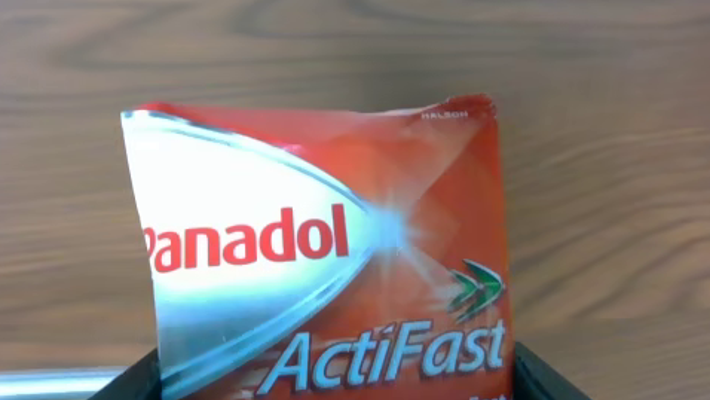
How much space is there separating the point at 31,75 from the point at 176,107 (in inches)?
15.00

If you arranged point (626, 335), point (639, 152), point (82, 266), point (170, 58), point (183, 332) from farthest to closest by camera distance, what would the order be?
point (170, 58) > point (639, 152) > point (82, 266) > point (626, 335) > point (183, 332)

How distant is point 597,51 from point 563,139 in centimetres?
8.3

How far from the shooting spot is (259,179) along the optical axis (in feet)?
0.254

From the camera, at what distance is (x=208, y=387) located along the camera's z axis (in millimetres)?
73

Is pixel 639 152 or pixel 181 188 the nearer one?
pixel 181 188

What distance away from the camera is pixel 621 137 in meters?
0.348

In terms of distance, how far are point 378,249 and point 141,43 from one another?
37.4cm

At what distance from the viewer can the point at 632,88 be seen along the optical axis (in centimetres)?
36.1

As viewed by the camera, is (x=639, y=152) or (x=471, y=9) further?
(x=471, y=9)

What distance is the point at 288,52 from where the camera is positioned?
376 millimetres

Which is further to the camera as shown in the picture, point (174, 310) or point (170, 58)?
point (170, 58)

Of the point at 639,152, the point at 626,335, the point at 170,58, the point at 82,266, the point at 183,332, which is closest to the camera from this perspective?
the point at 183,332

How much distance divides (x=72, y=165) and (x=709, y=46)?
48.8 cm

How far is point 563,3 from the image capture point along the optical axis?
387mm

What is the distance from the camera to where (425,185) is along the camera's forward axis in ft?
0.268

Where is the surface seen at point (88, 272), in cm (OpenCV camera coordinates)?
(-18.0, 4.9, 32.0)

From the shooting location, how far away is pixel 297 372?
0.074m

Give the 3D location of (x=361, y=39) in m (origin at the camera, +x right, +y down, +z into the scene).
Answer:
(0.005, -0.126, 0.379)

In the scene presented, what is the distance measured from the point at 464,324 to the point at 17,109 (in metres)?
0.408

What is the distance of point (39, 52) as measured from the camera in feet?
1.251

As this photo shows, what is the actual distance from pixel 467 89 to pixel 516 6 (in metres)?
0.088

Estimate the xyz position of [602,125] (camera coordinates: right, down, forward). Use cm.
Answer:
(17.9, -5.4, 35.1)
